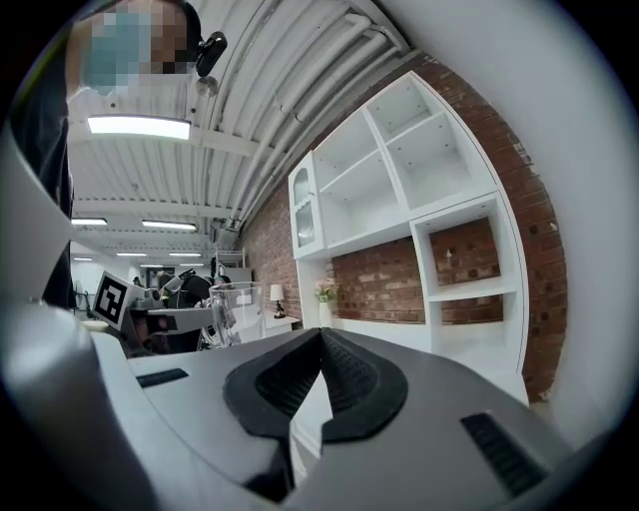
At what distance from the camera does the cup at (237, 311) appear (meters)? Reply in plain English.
Along the camera's viewing axis, the cup at (237, 311) is 0.173 m out.
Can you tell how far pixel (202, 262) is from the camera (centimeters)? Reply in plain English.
In camera coordinates, pixel (202, 262) has a depth of 427.0 cm.
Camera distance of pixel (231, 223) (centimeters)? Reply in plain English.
Pixel (231, 223) has a depth from the camera of 297.9 cm.
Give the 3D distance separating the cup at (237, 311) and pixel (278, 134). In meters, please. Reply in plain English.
Going straight from the cup at (237, 311) to pixel (278, 134) covers 2.187 m.
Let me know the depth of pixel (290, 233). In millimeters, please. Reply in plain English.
The camera is separated from pixel (290, 233) by 1705 mm.
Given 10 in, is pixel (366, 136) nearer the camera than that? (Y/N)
N
